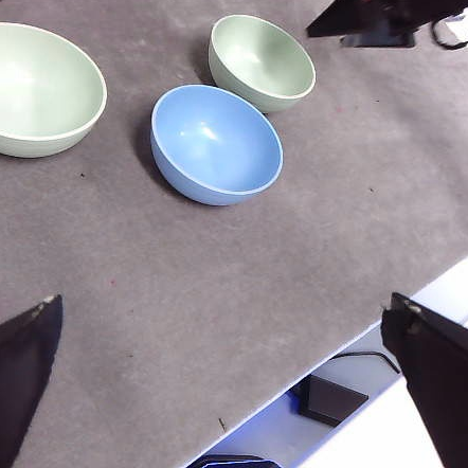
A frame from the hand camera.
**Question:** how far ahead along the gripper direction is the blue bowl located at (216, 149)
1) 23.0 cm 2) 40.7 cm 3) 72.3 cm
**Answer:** 2) 40.7 cm

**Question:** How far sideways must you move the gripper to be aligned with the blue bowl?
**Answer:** Left 1.0 cm

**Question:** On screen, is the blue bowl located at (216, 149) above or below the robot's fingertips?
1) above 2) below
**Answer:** 1) above

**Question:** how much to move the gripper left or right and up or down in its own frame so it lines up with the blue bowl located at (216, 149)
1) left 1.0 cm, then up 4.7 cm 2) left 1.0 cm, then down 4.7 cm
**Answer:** 2) left 1.0 cm, then down 4.7 cm

